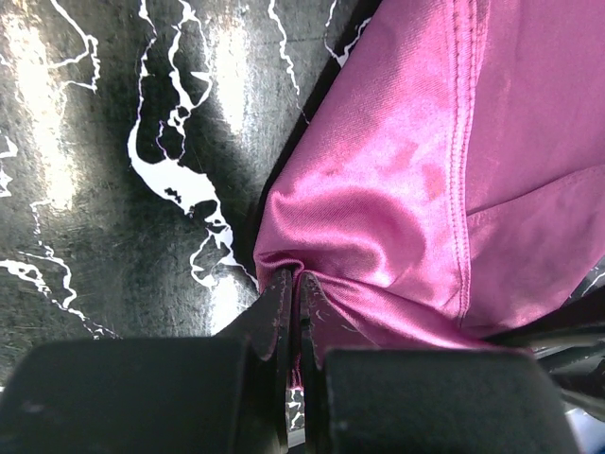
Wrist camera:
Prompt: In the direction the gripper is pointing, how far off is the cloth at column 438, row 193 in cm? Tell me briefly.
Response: About 3.1 cm.

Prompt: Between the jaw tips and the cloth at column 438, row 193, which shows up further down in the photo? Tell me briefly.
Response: In the photo, the jaw tips appear further down.

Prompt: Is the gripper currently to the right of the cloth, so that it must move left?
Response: No.

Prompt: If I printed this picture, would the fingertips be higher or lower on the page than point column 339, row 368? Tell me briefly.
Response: The fingertips are higher in the picture.

